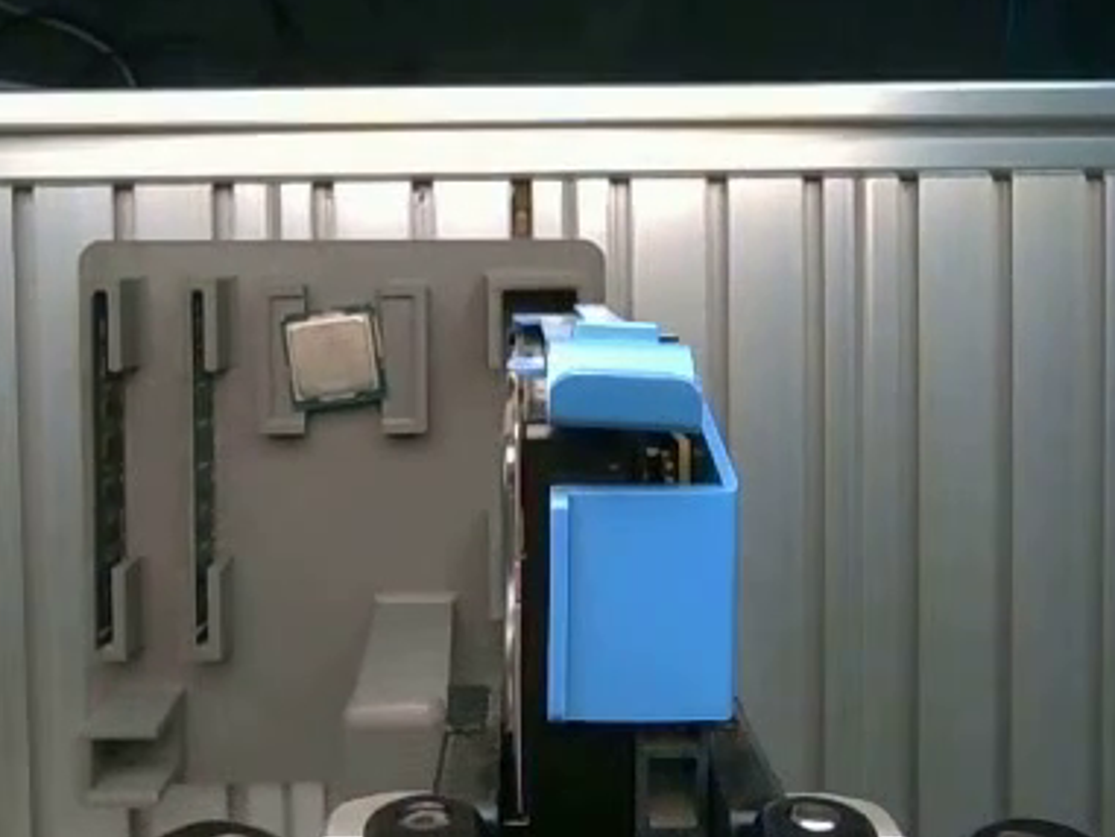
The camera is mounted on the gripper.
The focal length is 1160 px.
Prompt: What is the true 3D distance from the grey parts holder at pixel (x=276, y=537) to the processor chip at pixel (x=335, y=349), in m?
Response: 0.081 m.

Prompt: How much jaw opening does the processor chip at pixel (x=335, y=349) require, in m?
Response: 0.036 m.

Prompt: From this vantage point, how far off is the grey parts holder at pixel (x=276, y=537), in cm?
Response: 46.1 cm.

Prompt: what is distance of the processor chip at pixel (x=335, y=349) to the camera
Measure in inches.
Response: 17.6 in.

